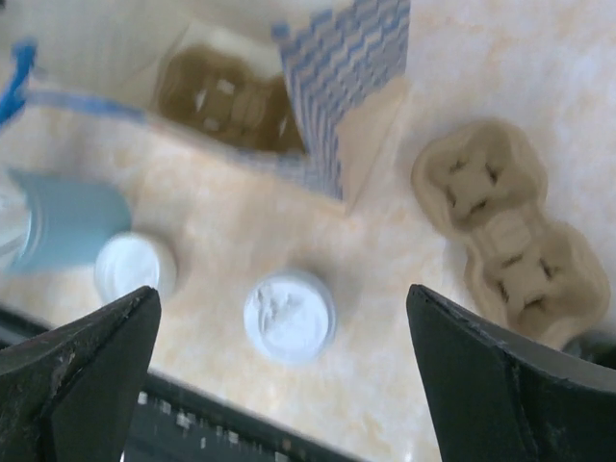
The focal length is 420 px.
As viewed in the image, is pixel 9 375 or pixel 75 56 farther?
pixel 75 56

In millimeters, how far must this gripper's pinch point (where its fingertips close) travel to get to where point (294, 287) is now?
235

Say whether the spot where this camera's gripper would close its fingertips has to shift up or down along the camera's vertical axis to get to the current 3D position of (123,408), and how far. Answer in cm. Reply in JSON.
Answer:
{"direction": "down", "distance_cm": 2.8}

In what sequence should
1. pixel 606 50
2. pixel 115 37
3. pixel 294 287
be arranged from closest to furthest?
1. pixel 294 287
2. pixel 606 50
3. pixel 115 37

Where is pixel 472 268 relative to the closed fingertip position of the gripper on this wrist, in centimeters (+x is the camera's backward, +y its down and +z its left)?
(-24.4, 1.3, -16.2)

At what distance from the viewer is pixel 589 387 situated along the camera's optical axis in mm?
63

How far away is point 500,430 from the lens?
8.5 centimetres

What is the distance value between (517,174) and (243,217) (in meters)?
0.294

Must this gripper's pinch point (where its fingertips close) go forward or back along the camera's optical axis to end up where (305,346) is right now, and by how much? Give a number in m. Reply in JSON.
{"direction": "forward", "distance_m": 0.232}

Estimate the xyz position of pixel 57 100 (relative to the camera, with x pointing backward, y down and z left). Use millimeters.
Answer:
(-540, -174, 335)

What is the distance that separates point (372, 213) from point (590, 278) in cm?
21.4

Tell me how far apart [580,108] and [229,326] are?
45.6 cm

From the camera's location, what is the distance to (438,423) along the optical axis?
0.392 feet

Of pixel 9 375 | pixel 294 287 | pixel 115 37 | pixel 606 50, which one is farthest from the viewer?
pixel 115 37

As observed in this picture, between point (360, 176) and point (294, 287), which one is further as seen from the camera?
point (360, 176)

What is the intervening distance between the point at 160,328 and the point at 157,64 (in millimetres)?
332

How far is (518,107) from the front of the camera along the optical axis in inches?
17.78

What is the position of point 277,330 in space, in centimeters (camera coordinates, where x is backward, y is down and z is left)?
(-38.5, 9.3, 2.9)

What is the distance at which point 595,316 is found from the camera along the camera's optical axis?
37.3 centimetres

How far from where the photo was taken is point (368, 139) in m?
0.476

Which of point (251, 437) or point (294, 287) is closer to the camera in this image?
point (294, 287)

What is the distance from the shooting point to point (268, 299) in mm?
386

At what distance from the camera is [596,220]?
1.438 feet

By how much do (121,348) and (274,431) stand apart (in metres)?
0.435

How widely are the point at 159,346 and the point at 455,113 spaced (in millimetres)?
447

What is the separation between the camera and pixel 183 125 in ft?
1.604

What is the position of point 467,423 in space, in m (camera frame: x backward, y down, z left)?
(-0.100, 0.046, -0.038)
